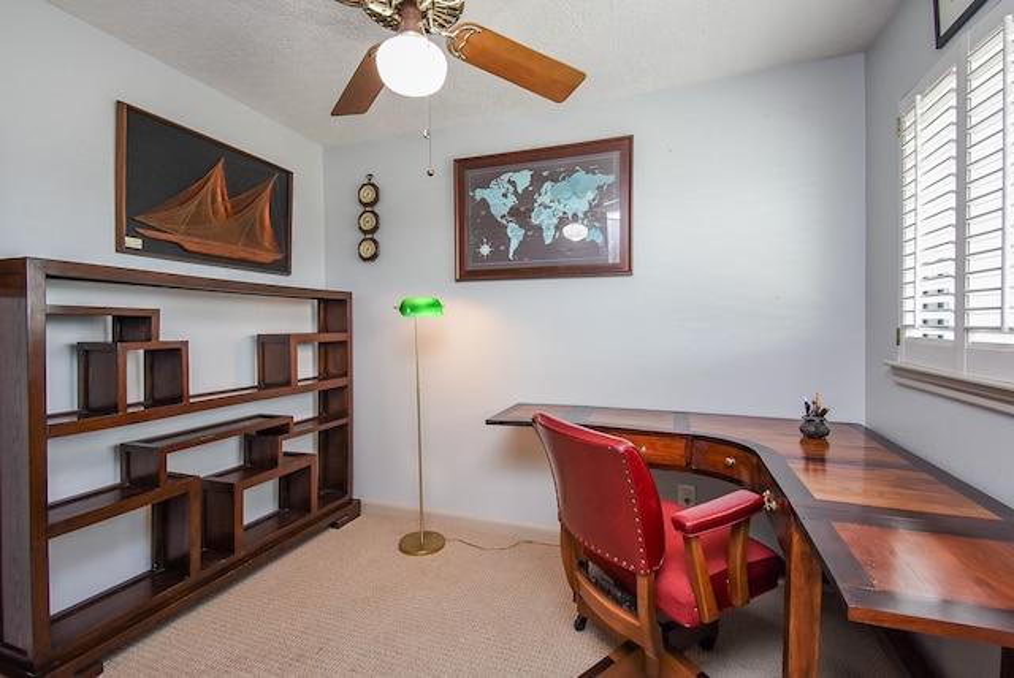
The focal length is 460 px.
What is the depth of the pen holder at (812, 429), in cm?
177.7
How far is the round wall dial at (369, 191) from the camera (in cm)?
299.0
